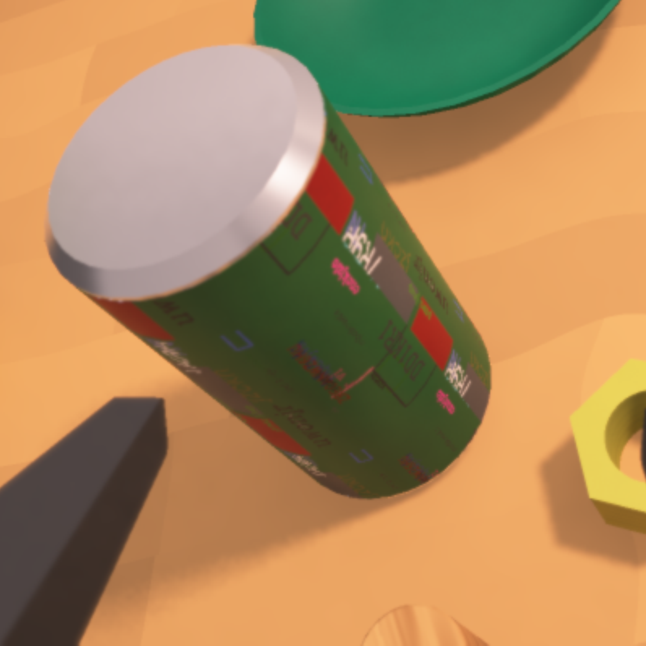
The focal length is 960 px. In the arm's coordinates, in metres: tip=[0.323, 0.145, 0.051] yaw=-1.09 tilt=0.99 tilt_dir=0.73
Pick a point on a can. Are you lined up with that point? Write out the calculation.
Can: pixel (271, 268)
Going straight down, the gripper lands at: (572, 608)
Offset right in the picture ≈ -0.031 m
Offset up in the picture ≈ 0.040 m
Picture right, in the arm's axes = (cos(yaw), sin(yaw)) = (cos(-1.09), sin(-1.09)) = (0.462, -0.887)
Picture up, in the arm's axes = (-sin(yaw), cos(yaw)) = (0.887, 0.462)
Move = offset right · picture right + offset up · picture up = -0.031 · (0.462, -0.887) + 0.040 · (0.887, 0.462) = (0.021, 0.046) m
Goal = tip + move = (0.323, 0.145) + (0.021, 0.046) = (0.344, 0.191) m
Distance to move = √(0.021² + 0.046²) = 0.051 m
Lined up (within 0.02 m)? 0.051 ≥ 0.02, so no
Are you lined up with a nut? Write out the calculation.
Nut: pixel (624, 421)
Going straight down, the gripper lands at: (572, 608)
Offset right in the picture ≈ 0.020 m
Offset up in the picture ≈ 0.044 m
Picture right, in the arm's axes = (cos(yaw), sin(yaw)) = (cos(-1.09), sin(-1.09)) = (0.462, -0.887)
Picture up, in the arm's axes = (-sin(yaw), cos(yaw)) = (0.887, 0.462)
Move = offset right · picture right + offset up · picture up = 0.020 · (0.462, -0.887) + 0.044 · (0.887, 0.462) = (0.048, 0.003) m
Goal = tip + move = (0.323, 0.145) + (0.048, 0.003) = (0.371, 0.148) m
Distance to move = √(0.048² + 0.003²) = 0.048 m
Lined up (within 0.02 m)? 0.048 ≥ 0.02, so no
